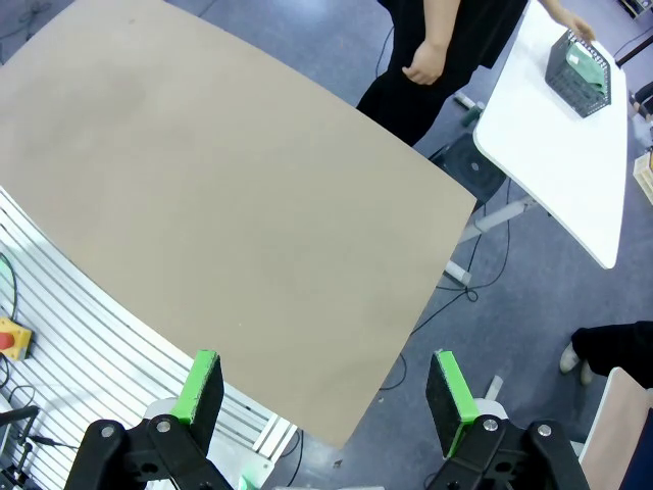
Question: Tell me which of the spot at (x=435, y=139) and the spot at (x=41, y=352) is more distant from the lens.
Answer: spot at (x=435, y=139)

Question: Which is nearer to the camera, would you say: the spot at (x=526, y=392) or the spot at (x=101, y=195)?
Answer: spot at (x=101, y=195)

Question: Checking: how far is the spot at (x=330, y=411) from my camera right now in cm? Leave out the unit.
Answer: 61.2

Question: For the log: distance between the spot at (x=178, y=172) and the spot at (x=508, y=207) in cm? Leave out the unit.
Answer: 96.5

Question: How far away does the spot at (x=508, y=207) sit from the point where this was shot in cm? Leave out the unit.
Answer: 108.1

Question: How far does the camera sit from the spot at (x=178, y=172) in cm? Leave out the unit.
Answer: 64.6

